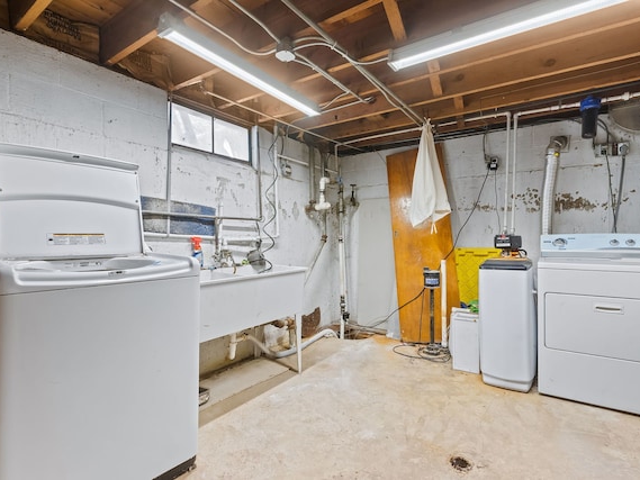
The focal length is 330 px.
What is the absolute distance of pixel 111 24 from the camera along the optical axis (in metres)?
2.17

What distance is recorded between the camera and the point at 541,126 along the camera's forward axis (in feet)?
10.7

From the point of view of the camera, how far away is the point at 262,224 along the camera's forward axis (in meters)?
3.42

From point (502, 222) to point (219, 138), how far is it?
301 cm

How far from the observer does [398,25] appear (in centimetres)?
185

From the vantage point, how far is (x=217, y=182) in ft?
9.85

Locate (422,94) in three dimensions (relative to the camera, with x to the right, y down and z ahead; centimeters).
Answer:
(91, -129, 288)

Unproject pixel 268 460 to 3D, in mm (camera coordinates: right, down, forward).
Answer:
(-270, 1164, 1751)

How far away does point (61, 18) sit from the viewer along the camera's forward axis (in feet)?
6.82

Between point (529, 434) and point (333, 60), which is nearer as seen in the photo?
point (529, 434)

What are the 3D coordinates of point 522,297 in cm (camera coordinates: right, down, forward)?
(155, 44, 245)

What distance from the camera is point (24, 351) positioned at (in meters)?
1.17

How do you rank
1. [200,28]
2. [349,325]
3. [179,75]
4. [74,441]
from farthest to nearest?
[349,325] → [179,75] → [200,28] → [74,441]

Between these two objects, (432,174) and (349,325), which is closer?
(432,174)

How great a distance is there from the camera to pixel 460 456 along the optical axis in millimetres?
1730

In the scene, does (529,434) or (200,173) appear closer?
(529,434)

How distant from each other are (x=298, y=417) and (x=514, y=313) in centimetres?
177

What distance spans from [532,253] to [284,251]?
262 cm

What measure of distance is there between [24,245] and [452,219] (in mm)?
3630

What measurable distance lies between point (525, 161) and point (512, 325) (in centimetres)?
183

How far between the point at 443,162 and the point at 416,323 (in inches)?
74.1

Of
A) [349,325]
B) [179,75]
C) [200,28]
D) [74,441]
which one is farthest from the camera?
[349,325]

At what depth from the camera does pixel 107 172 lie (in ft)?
6.47
